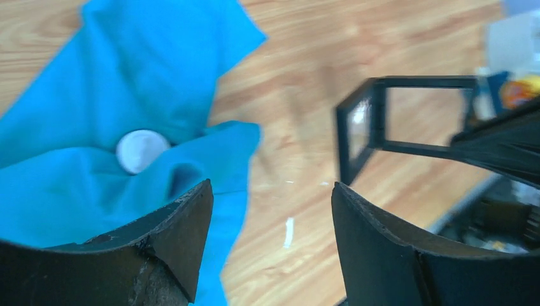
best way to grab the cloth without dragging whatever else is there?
Lift the white round item off first, then pinch a raised fold of the cloth and pull up slowly.
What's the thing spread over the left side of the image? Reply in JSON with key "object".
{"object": "blue cloth"}
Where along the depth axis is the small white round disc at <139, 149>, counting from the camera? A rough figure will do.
about 23 cm
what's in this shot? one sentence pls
A blurry wrist-camera view of a wooden surface with a crumpled blue cloth, a small white round object on it, a black open frame on the right, and dark gripper fingers at the bottom.
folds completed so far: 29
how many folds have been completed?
29 folds have been completed.
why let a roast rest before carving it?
Resting lets the juices settle back into the meat so less runs out when you cut it.
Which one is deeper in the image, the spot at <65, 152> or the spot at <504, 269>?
the spot at <65, 152>
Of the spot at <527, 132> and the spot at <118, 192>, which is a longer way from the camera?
the spot at <118, 192>
